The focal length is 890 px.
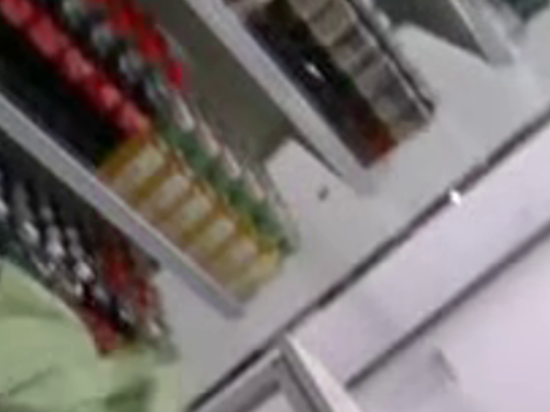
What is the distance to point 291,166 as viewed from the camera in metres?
2.005

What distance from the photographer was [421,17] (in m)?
1.934

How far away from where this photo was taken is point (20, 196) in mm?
1593

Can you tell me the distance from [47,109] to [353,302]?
1506 mm

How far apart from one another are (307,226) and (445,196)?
27.8 cm

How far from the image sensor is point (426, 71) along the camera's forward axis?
195.9cm

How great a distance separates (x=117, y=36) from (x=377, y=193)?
63.1 cm

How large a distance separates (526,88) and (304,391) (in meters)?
0.733

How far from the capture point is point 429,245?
9.003ft

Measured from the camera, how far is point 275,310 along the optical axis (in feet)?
5.824

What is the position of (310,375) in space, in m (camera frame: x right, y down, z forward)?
(0.053, 0.287, 1.554)

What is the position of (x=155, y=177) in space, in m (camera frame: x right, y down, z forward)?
(-0.213, -0.050, 1.573)

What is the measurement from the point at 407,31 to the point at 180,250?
2.460 feet

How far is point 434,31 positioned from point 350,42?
0.363 m

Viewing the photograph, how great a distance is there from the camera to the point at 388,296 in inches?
109.63

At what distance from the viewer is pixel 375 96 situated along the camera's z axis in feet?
5.635

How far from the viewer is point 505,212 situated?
2764 millimetres

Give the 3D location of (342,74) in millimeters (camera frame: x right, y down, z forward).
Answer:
(109, -233, 1675)
